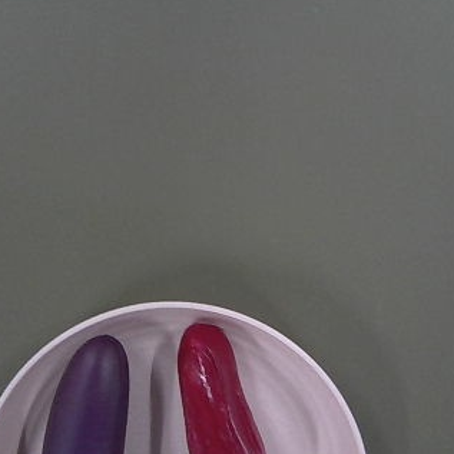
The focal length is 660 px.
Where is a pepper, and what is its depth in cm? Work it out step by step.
Position in the image: (222, 436)
Edges: (186, 437), (257, 427)
Size in pixels = √((257 − 186)² + (437 − 427)²) = 72 px
Actual size ≈ 3.6 cm
Distance from the camera = focal length × actual size / size in pixels = 660 × 3.6 / 72 = 33.0 cm
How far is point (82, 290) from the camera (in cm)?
36.1
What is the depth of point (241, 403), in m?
0.334
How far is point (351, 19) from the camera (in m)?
0.356
